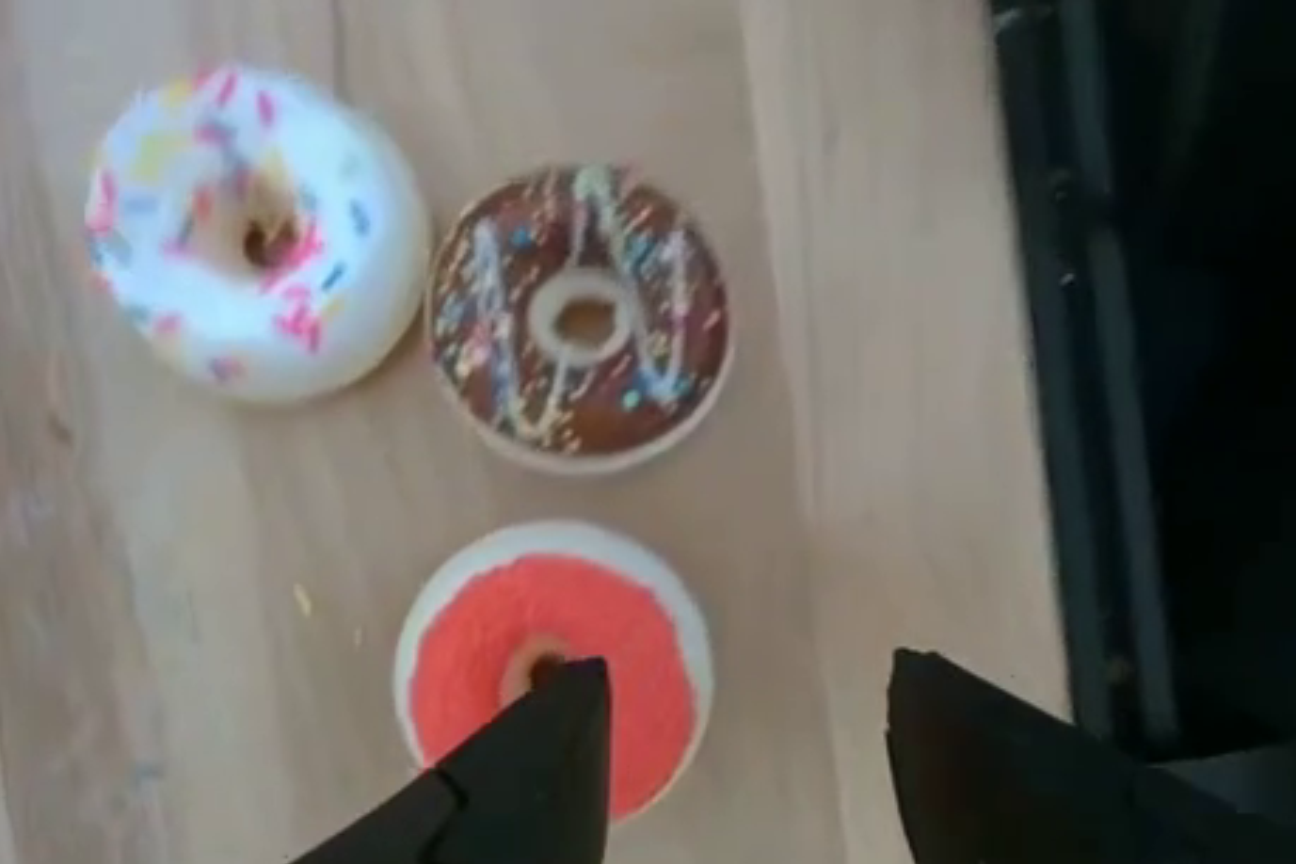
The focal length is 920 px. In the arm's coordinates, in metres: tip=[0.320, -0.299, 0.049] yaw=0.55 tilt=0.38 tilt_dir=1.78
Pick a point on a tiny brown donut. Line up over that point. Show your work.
Tiny brown donut: at (577, 238)
Spot straight below the gripper: (698, 643)
Gap right in the picture: about -0.018 m
Gap up in the picture: about 0.063 m
Picture right, in the arm's axes = (cos(yaw), sin(yaw)) = (cos(0.55), sin(0.55)) = (0.853, 0.523)
Picture up, in the arm's axes = (-sin(yaw), cos(yaw)) = (-0.523, 0.853)
Move = gap right * picture right + gap up * picture up = -0.018 * (0.853, 0.523) + 0.063 * (-0.523, 0.853) = (-0.048, 0.044) m
Target = tip + move = (0.320, -0.299) + (-0.048, 0.044) = (0.272, -0.255) m
Distance to move = sqrt((-0.048)^2 + 0.044^2) = 0.065 m
Lined up before moving (within 0.02 m)? 0.065 >= 0.02, so no
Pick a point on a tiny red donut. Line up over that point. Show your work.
Tiny red donut: at (557, 597)
Spot straight below the gripper: (698, 643)
Gap right in the picture: about -0.021 m
Gap up in the picture: about 0.007 m
Picture right, in the arm's axes = (cos(yaw), sin(yaw)) = (cos(0.55), sin(0.55)) = (0.853, 0.523)
Picture up, in the arm's axes = (-sin(yaw), cos(yaw)) = (-0.523, 0.853)
Move = gap right * picture right + gap up * picture up = -0.021 * (0.853, 0.523) + 0.007 * (-0.523, 0.853) = (-0.022, -0.005) m
Target = tip + move = (0.320, -0.299) + (-0.022, -0.005) = (0.298, -0.304) m
Distance to move = sqrt((-0.022)^2 + (-0.005)^2) = 0.023 m
Lined up before moving (within 0.02 m)? 0.023 >= 0.02, so no
